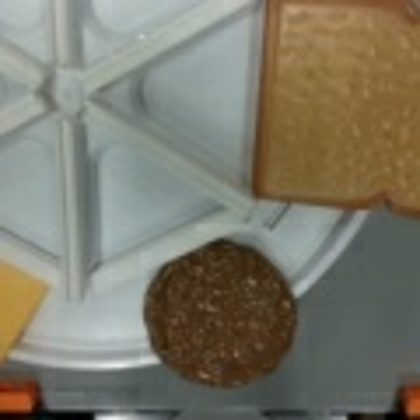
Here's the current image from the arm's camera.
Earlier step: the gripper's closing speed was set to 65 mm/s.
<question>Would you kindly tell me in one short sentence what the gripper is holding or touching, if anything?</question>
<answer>The gripper doesn't appear to be holding or touching anything.</answer>
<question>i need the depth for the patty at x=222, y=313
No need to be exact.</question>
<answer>About 252 millimeters.</answer>
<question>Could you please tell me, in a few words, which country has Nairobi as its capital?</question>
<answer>Kenya</answer>
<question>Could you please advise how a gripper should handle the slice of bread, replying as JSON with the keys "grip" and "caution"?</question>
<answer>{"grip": "Hold it gently by opposite edges with light, even force", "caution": "It may be soft, so avoid squeezing hard in case it dents or tears"}</answer>
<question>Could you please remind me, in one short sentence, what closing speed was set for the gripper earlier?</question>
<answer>The gripper's closing speed was set to 65 mm/s.</answer>
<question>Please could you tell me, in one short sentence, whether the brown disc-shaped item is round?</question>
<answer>Yes, the brown item is round.</answer>
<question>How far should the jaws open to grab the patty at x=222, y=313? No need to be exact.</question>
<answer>About 72 millimeters.</answer>
